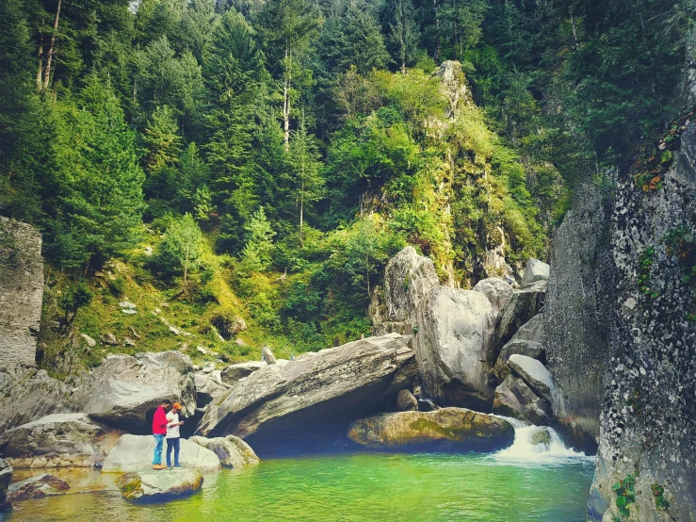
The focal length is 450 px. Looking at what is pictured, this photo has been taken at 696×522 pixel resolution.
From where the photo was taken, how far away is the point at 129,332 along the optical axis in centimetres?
2525

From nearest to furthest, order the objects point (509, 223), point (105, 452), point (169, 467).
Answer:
1. point (169, 467)
2. point (105, 452)
3. point (509, 223)

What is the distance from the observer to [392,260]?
29.2 m

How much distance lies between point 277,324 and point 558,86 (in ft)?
72.1

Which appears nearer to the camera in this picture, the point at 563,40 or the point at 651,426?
the point at 651,426

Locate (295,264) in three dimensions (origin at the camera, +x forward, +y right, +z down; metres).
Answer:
(34.16, -3.98, 0.25)

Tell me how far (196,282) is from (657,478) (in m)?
28.0

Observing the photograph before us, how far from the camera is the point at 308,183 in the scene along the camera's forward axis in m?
36.8

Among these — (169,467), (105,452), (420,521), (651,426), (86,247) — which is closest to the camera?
(651,426)

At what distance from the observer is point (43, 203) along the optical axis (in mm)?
25516

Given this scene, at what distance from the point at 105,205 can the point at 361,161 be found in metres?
18.2

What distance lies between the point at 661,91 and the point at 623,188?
499 centimetres

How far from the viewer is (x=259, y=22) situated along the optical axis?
48469 mm

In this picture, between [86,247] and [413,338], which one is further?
[86,247]

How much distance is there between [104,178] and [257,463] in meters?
20.2

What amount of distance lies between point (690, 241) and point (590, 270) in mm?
7259

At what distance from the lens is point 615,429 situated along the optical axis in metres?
7.35

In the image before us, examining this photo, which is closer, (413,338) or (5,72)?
(413,338)

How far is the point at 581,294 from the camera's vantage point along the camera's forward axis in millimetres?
13734

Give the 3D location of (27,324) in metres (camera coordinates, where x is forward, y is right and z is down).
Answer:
(19.03, -13.47, 2.67)

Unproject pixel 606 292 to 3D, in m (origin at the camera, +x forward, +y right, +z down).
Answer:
(12.87, 7.37, 0.90)

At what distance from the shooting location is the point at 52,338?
21.8 m

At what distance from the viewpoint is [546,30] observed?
66.3ft
